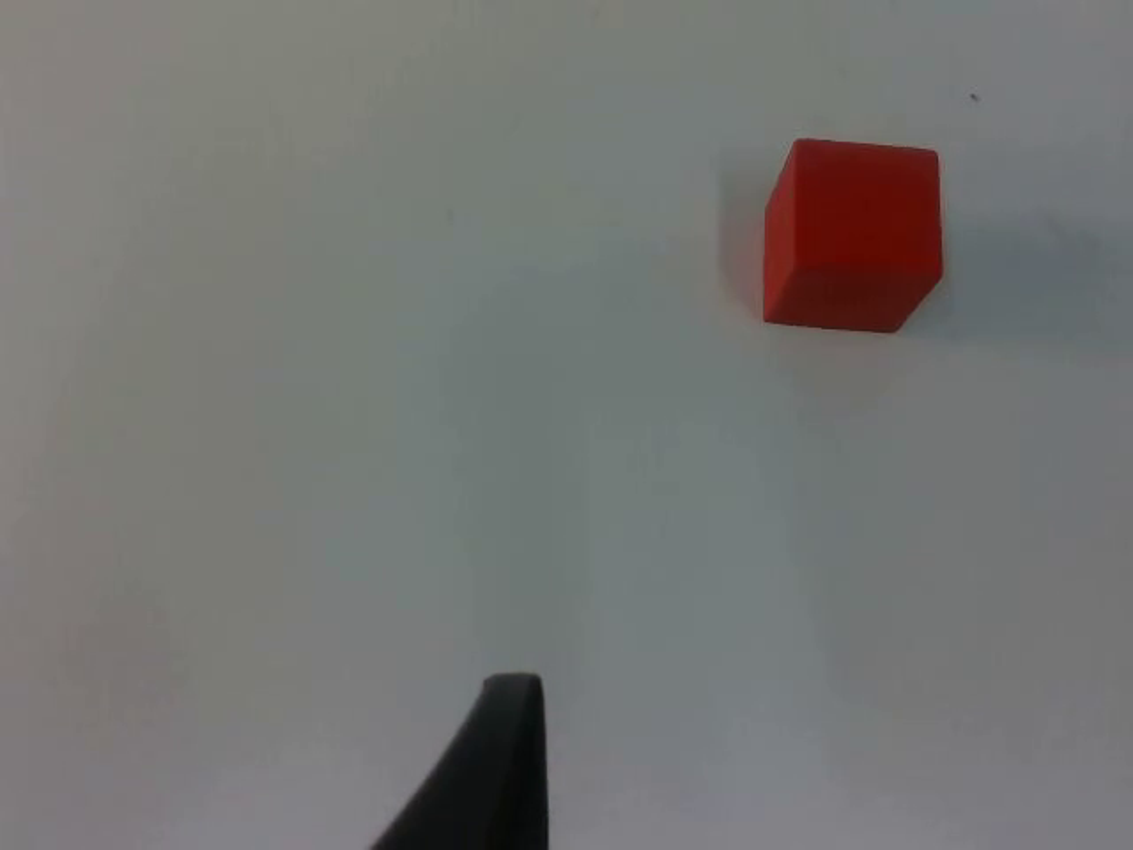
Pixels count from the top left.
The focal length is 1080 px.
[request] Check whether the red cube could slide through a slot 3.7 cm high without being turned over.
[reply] No
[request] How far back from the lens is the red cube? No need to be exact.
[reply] About 35 cm
